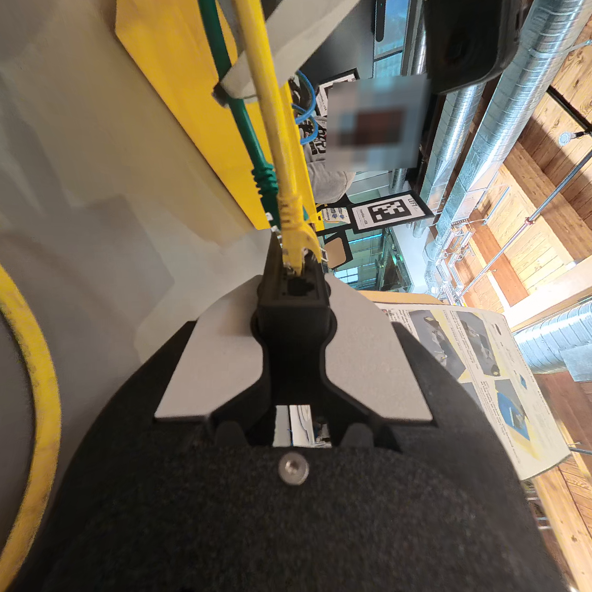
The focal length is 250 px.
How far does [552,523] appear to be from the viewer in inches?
138.98

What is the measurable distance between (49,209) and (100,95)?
0.300ft

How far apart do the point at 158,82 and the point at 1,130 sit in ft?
0.476

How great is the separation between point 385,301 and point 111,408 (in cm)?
43.6

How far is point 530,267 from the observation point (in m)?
3.464

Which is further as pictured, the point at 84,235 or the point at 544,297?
the point at 544,297

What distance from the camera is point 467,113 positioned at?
314.8 centimetres

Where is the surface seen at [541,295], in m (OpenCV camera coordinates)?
(2.617, -0.008, 2.650)

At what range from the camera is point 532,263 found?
11.190 ft

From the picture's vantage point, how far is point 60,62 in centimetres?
12.4

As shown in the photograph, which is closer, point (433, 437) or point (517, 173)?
point (433, 437)

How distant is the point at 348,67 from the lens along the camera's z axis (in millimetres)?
3145

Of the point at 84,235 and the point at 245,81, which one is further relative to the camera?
the point at 84,235

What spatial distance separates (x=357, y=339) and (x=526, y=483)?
6.257 m

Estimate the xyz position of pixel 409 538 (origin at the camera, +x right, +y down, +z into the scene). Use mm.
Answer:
(19, 40, 41)

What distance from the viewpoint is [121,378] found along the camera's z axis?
0.120 m

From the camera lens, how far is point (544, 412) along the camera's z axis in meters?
0.480

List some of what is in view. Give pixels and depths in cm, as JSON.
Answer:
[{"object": "marker board", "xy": [389, 211], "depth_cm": 106.2}, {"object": "black switch", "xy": [294, 323], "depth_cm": 8.2}, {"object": "printed sheet", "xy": [480, 368], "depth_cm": 44.2}, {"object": "yellow panel", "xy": [179, 96], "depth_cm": 20.5}]
